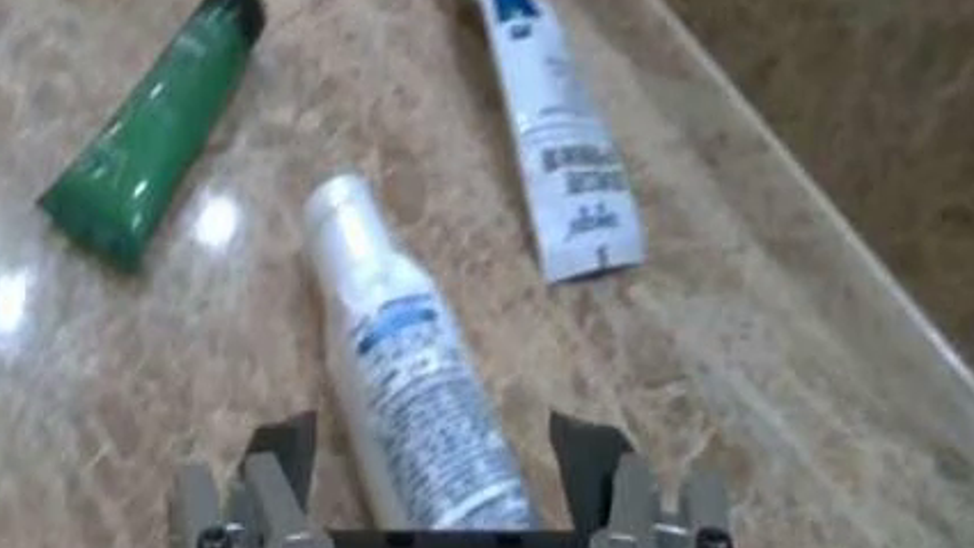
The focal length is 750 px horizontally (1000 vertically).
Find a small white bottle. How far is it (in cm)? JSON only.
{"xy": [434, 459], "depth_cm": 19.8}
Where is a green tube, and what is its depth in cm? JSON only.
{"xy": [108, 200], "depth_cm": 24.2}
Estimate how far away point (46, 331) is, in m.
0.229
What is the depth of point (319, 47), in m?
0.323
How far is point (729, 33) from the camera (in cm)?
36.3
